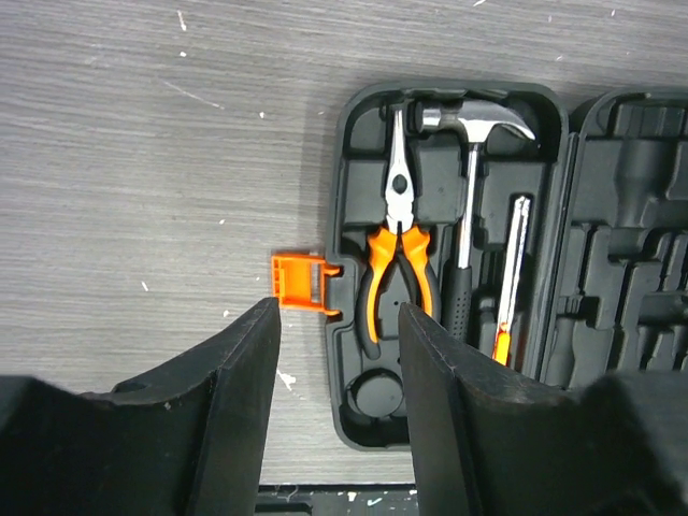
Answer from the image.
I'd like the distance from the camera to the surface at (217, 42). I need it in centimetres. 24.8
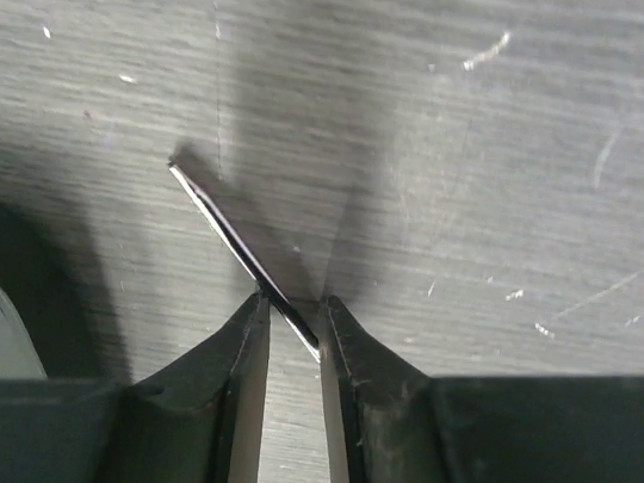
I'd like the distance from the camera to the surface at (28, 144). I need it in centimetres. 12.6
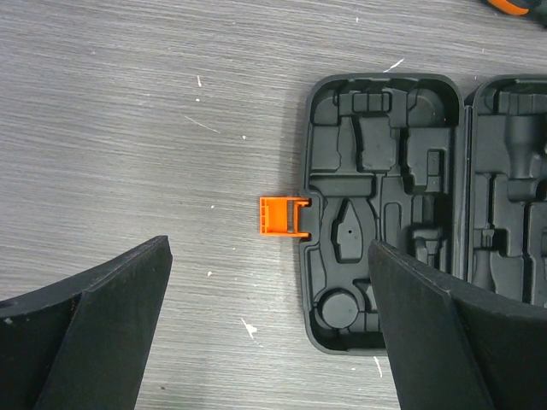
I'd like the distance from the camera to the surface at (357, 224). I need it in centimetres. 30.8
